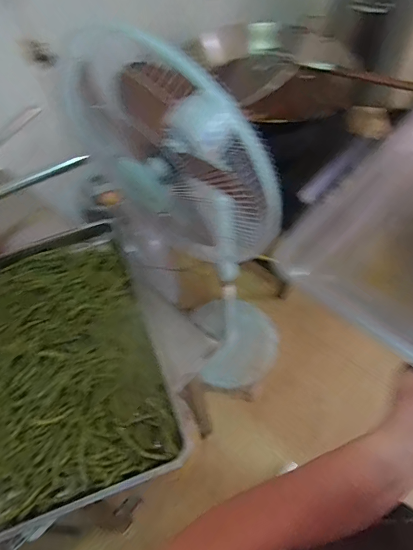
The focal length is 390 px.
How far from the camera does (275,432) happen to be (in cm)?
126.5

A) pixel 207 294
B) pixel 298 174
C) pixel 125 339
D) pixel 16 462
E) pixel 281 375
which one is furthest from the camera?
pixel 207 294

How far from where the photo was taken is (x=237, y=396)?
132.0 cm

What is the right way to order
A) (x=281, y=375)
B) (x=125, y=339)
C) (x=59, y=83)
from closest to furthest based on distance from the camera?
(x=125, y=339) → (x=59, y=83) → (x=281, y=375)

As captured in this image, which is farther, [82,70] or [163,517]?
[163,517]

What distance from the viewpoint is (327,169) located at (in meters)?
1.154

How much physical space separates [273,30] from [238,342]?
39.02 inches

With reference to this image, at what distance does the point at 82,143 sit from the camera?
3.424ft

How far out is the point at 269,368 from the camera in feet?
4.414

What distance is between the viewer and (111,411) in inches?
26.06

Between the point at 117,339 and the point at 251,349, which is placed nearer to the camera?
the point at 117,339

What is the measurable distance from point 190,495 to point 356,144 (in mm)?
1192

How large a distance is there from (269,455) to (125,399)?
74.5cm

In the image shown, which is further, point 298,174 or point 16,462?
point 298,174

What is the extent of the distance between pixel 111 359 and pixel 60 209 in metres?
0.490

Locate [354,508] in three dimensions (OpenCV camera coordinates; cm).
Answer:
(11.9, 18.8, 31.0)

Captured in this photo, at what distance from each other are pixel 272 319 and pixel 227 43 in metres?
0.890

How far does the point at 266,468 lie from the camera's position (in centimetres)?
120.5

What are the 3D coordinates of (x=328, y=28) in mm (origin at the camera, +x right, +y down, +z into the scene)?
(417, -844, 1321)

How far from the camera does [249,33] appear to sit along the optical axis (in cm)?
115.8

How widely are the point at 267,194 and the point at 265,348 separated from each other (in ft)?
2.920

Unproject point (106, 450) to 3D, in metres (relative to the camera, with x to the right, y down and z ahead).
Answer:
(-0.161, 0.283, 0.621)

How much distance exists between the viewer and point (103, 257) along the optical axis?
0.848m
